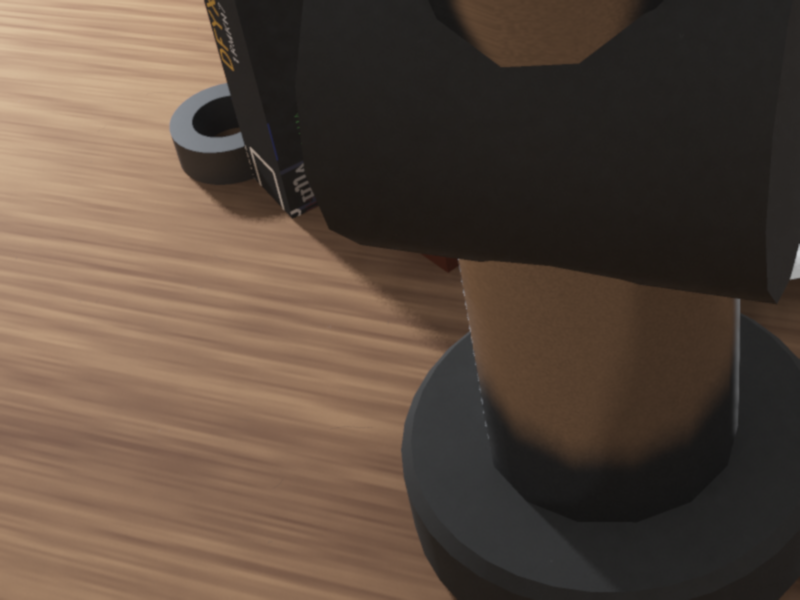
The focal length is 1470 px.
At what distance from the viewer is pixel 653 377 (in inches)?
16.50

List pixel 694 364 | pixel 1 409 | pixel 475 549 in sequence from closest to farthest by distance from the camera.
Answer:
1. pixel 694 364
2. pixel 475 549
3. pixel 1 409

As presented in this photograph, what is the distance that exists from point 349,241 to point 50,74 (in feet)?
0.741

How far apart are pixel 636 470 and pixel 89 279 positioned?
0.956 ft

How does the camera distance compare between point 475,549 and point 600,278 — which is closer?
point 600,278

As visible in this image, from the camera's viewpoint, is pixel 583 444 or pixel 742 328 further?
pixel 742 328

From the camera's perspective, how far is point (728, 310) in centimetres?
42.4

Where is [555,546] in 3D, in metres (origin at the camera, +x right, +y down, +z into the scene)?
(0.049, 0.077, 0.460)

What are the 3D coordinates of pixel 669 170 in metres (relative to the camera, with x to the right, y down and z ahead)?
(0.062, -0.030, 0.339)

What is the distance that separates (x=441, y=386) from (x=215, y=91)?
244mm

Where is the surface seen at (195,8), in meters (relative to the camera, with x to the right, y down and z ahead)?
(-0.110, -0.156, 0.789)

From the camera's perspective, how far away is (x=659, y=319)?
40.4 centimetres

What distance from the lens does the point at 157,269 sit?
638 mm

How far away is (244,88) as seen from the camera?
0.617 m

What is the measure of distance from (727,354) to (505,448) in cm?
7.7

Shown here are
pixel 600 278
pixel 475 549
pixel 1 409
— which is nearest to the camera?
pixel 600 278

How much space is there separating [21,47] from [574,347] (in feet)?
1.564

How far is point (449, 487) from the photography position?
19.00 inches

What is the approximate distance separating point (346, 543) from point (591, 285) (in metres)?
0.168

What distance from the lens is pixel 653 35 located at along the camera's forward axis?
1.093 feet

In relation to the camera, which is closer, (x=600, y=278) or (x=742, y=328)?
(x=600, y=278)

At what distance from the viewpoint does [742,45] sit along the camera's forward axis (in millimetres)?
326

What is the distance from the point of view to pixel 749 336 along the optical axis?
0.511 m
